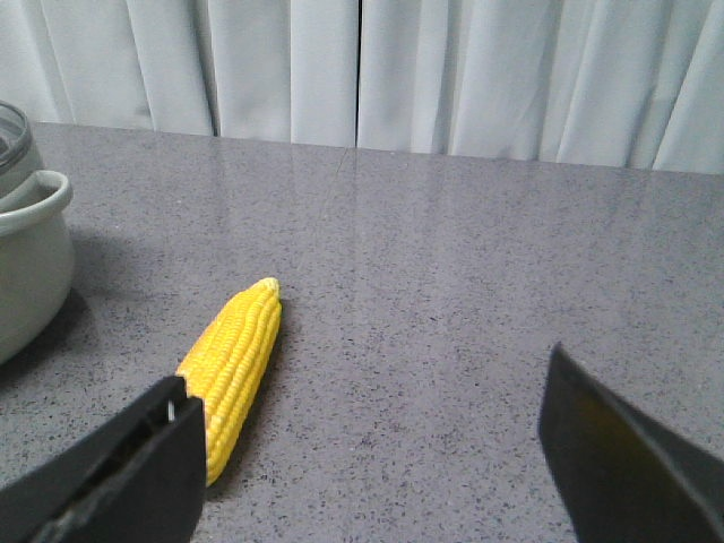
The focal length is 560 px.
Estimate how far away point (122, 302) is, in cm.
45.7
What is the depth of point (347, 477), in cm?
32.4
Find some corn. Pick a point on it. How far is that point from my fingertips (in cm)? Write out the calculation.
Where the fingertips would meet: pixel (372, 411), depth ~ 11.7 cm
Corn: pixel (222, 368), depth ~ 33.3 cm
Ahead = object depth - fingertip depth = 33.3 - 11.7 = 21.6 cm
Right of the fingertips ~ -8.4 cm
Down from the fingertips ~ 3.3 cm
Straight-line distance = sqrt(ahead**2 + right**2 + down**2) = sqrt(21.6**2 + (-8.4)**2 + 3.3**2) = 23.4 cm
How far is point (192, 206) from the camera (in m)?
0.604
